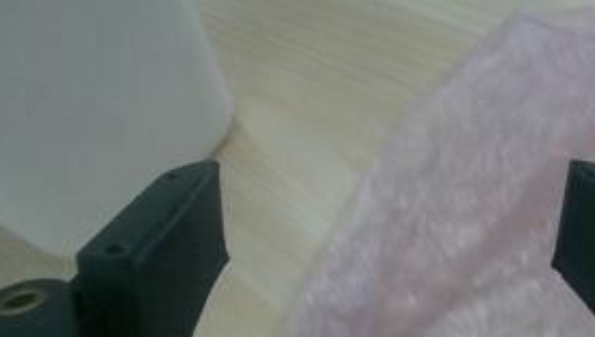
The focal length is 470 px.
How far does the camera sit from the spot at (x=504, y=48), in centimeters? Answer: ~23.1 centimeters
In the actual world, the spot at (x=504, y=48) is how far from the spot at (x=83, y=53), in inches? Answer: ~7.5 inches
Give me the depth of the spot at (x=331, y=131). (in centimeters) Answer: ~22.3 centimeters
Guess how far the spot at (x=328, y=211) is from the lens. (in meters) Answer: ~0.197 meters
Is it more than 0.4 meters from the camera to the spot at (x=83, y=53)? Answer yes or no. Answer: no
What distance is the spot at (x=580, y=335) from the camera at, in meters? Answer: ~0.147 meters
